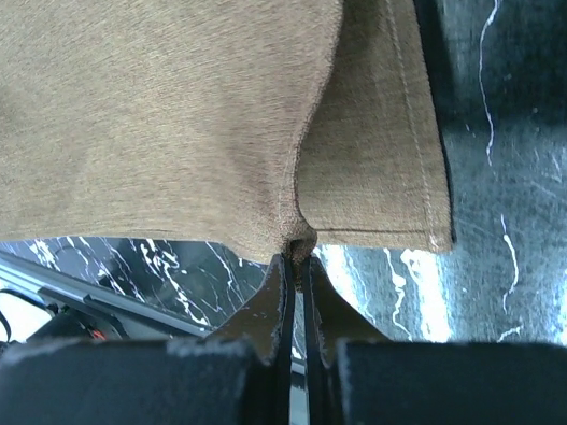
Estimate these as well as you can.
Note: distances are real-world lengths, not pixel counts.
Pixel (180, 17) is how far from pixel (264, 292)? I get 14.2 cm.
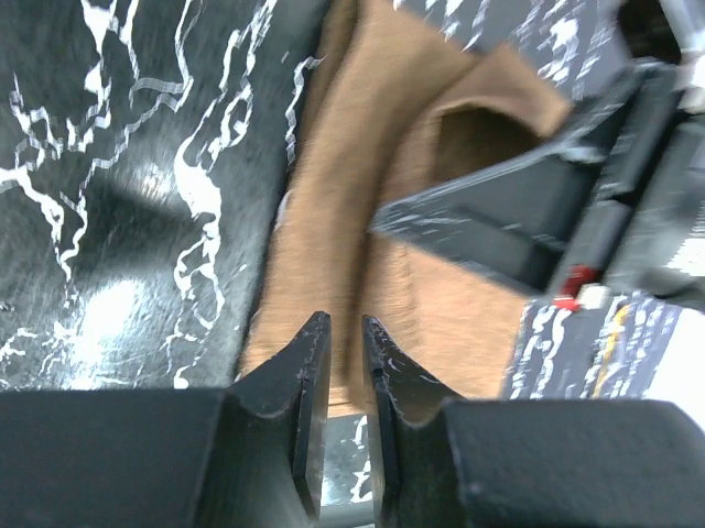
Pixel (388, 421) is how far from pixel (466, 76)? I get 23.5 cm.
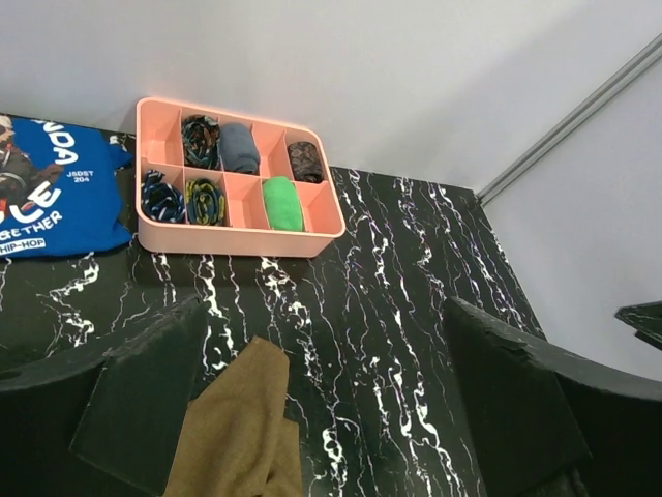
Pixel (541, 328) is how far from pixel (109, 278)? I get 84.4 cm.
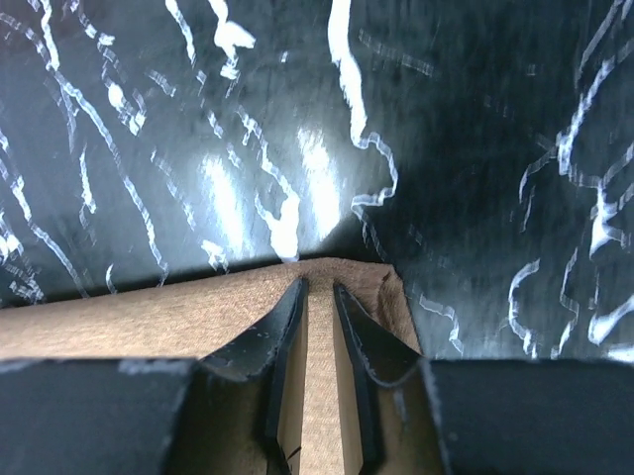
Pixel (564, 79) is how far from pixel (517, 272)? I get 5.8 cm.
